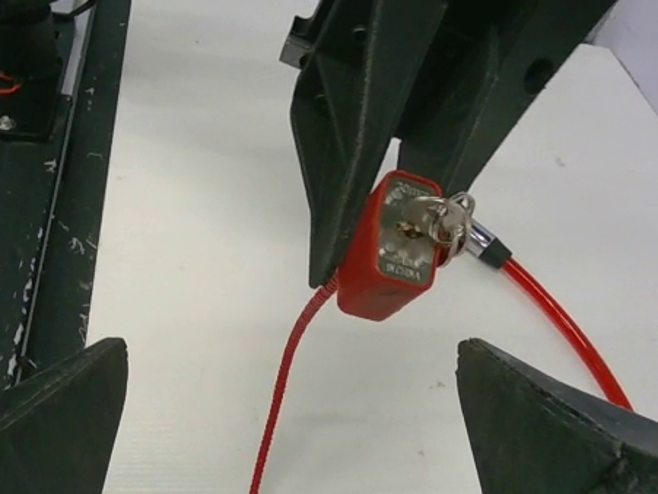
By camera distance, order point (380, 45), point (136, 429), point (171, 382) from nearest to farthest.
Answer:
point (380, 45) < point (136, 429) < point (171, 382)

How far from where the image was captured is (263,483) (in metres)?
0.361

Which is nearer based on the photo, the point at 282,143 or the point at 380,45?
the point at 380,45

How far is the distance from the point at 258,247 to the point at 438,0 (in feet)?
1.131

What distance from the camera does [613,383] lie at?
1.570 feet

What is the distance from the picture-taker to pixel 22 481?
0.088 m

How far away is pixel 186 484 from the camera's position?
34.7cm

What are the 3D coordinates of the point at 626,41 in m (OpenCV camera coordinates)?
(0.435, -0.300, 0.878)

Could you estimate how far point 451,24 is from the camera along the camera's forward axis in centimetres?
18.6

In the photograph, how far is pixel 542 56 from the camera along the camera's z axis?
0.168 m

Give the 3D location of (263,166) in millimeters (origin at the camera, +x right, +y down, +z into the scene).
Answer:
(-63, -76, 549)

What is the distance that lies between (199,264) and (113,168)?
12.7 centimetres

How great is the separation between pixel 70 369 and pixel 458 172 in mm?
119

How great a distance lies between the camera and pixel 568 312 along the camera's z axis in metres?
0.530

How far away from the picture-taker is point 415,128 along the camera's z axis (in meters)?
0.212

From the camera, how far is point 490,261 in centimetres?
53.1

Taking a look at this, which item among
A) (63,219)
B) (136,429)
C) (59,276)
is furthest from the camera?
(63,219)

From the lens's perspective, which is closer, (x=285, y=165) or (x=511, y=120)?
(x=511, y=120)

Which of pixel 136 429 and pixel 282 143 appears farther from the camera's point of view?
pixel 282 143

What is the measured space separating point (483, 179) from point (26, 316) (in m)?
0.459

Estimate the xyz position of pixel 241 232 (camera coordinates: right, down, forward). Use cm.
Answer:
(-7.6, -1.2, 49.0)

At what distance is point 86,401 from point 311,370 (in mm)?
315

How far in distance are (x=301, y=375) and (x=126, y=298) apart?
0.144 meters
